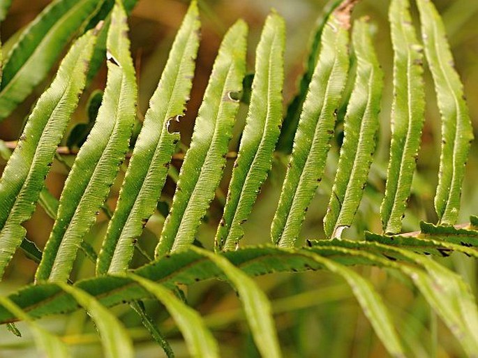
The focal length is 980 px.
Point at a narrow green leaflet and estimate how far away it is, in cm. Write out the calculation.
Location: (94, 158)
Endpoints: (56, 279), (121, 7)
Size in pixels = √((121 − 56)² + (279 − 7)²) = 280 px
True size ≈ 10.0 cm
Depth = focal length × true size / size in pixels = 980 × 10.0 / 280 = 35.0 cm
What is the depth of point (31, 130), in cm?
34.9
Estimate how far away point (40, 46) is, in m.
0.421
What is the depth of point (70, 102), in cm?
35.5
